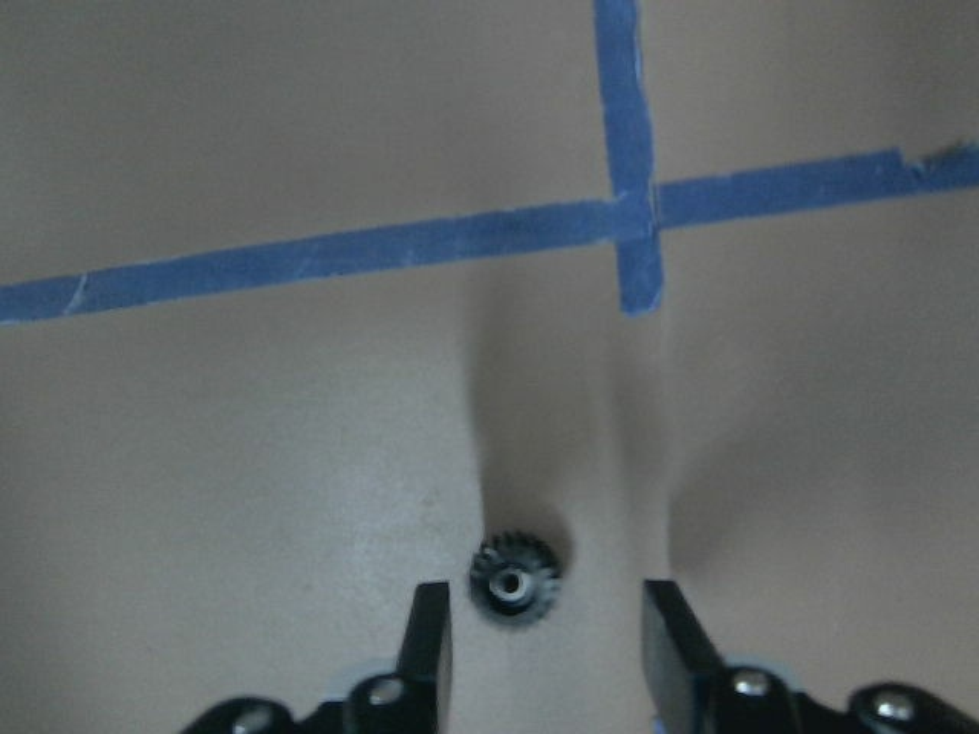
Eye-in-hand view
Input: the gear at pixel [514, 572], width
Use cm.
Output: 2.2cm
